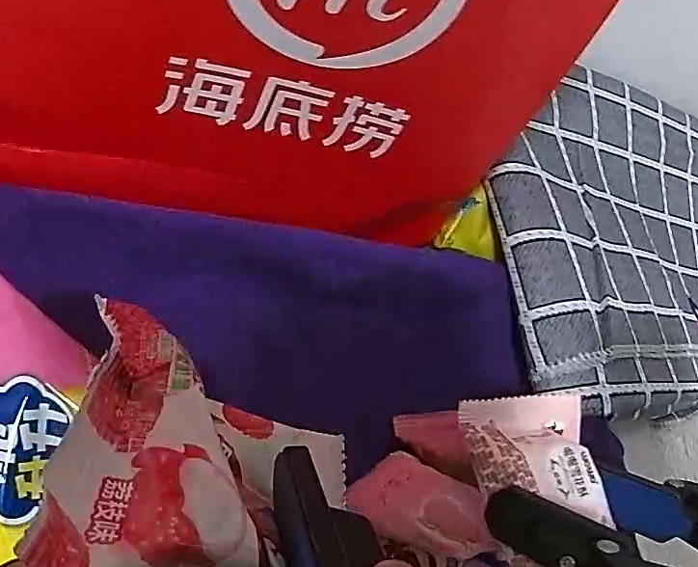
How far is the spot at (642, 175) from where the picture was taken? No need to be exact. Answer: about 404mm
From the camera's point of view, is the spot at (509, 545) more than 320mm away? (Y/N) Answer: N
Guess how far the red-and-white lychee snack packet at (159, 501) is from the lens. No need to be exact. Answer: about 75mm
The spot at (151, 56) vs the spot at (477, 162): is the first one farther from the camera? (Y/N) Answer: N
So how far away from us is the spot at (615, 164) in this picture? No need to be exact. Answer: about 388mm
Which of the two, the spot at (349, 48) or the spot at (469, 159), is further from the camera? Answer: the spot at (469, 159)
